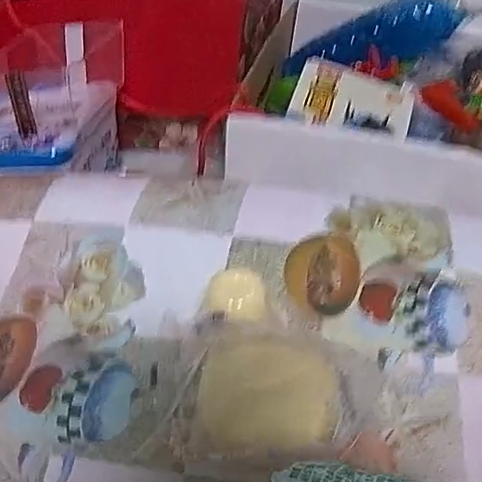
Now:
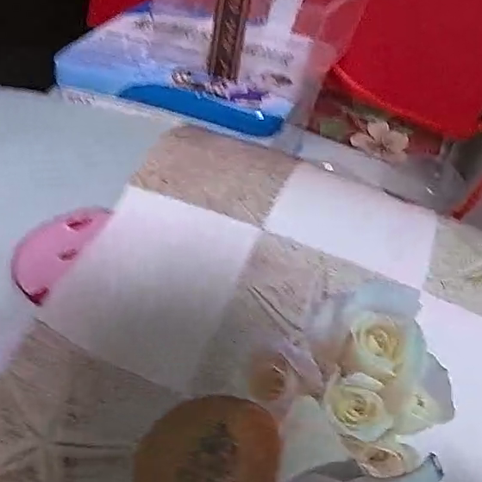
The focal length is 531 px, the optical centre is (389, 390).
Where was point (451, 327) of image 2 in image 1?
[148, 241]
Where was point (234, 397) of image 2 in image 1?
[15, 316]
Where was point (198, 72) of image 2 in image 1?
[15, 136]
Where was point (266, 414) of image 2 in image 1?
[31, 320]
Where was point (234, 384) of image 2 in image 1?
[16, 309]
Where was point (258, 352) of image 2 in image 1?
[29, 289]
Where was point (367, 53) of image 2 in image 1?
[140, 78]
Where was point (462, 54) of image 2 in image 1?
[202, 53]
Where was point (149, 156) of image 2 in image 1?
out of view
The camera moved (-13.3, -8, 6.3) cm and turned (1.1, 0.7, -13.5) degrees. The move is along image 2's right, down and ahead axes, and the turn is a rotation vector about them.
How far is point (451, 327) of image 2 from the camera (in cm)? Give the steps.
Same point in image 1: (148, 241)
Lens distortion: too large to triangulate
Depth by eye ≈ 19.0 cm
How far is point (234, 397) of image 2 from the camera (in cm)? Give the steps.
Same point in image 1: (15, 316)
Lens distortion: too large to triangulate
Depth by eye ≈ 15.5 cm
